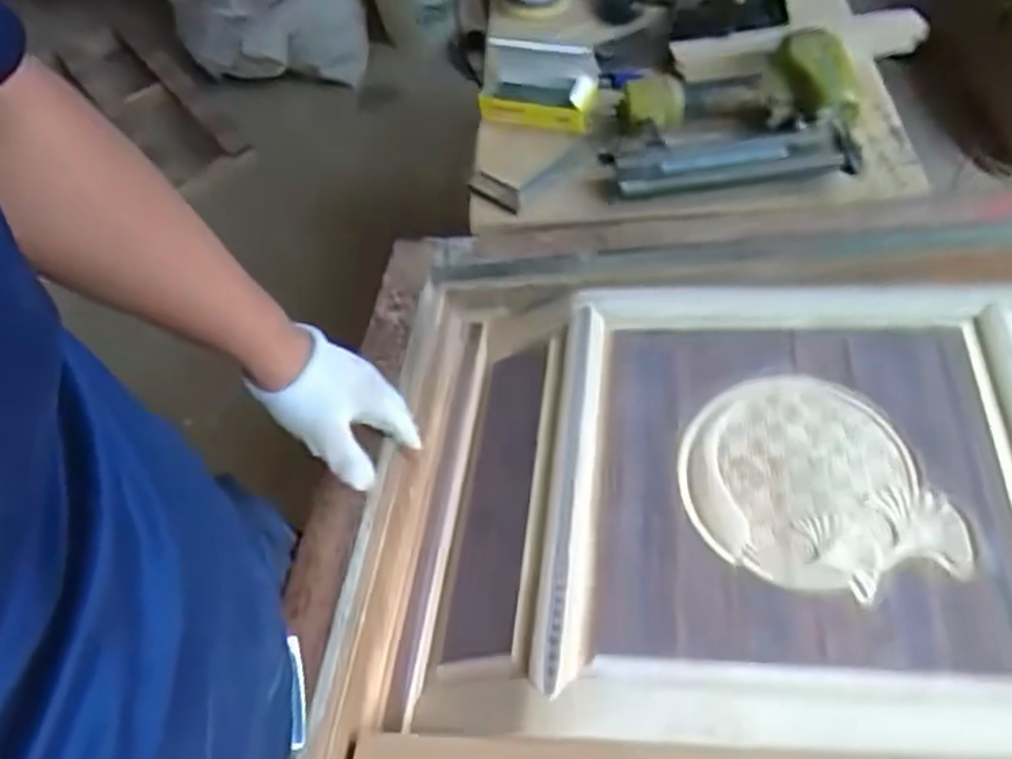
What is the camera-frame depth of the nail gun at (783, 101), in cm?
84.0
